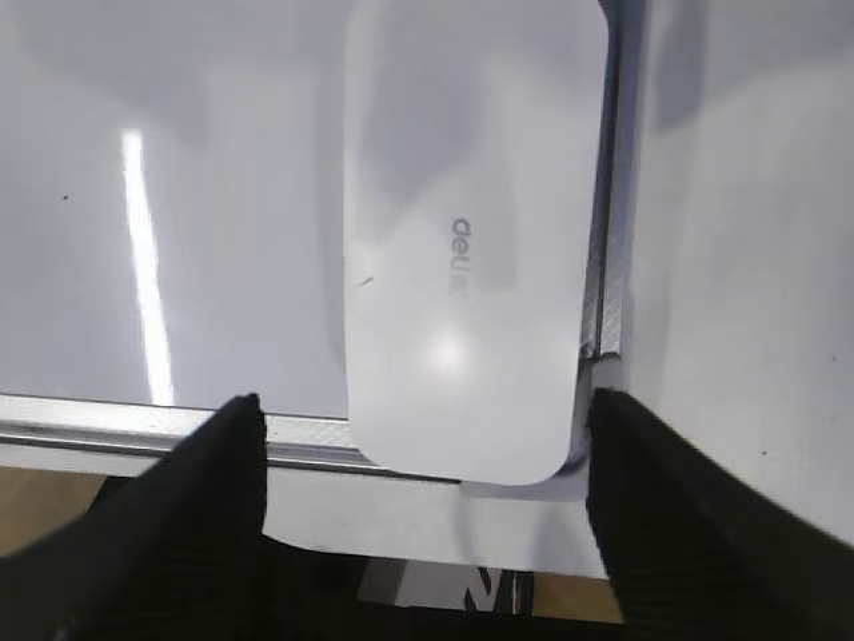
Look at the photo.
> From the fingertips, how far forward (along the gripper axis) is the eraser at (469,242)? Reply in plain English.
The remaining forward travel before the fingers are even with the eraser at (469,242) is 52 mm.
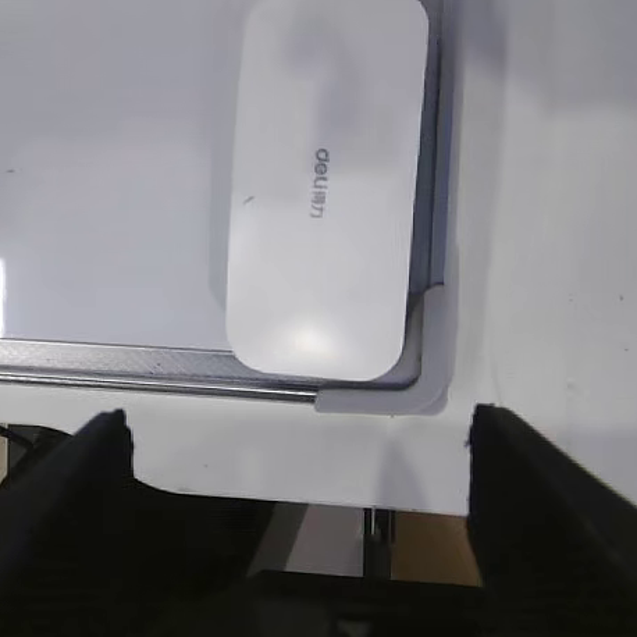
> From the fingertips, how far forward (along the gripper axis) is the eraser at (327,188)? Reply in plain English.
The remaining forward travel before the fingers are even with the eraser at (327,188) is 118 mm.
